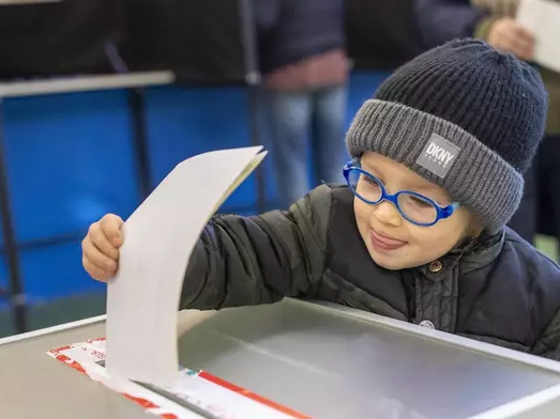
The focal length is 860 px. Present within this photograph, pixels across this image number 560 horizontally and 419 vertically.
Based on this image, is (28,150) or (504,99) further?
(28,150)

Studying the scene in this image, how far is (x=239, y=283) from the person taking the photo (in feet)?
2.98

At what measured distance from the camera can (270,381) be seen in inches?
27.0

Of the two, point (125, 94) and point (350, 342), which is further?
point (125, 94)

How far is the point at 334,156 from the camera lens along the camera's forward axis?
3022mm

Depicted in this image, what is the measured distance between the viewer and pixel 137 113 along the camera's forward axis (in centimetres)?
332

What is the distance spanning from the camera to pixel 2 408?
26.2 inches

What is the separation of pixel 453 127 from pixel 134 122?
99.7 inches

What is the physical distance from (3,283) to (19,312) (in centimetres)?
54

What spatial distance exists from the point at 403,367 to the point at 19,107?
2617 millimetres

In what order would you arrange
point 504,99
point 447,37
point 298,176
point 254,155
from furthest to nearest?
point 298,176 → point 447,37 → point 504,99 → point 254,155

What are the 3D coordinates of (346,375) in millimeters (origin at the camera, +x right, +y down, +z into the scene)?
(53, 134, 686)

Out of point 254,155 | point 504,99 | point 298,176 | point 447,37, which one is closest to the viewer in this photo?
point 254,155

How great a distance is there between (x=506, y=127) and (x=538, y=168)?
95 cm

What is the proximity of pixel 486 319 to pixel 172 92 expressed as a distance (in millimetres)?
2564

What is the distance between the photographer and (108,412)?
0.65 m

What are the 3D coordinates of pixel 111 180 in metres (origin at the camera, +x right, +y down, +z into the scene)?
(-0.64, -0.11, 3.30)

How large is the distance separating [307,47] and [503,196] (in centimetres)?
187

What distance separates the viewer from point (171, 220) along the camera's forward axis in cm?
70

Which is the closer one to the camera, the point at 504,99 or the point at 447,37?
the point at 504,99

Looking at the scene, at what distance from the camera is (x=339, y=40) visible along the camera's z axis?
2.80m

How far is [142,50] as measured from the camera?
3.20m

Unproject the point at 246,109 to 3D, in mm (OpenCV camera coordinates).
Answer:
(-133, -401, 3426)
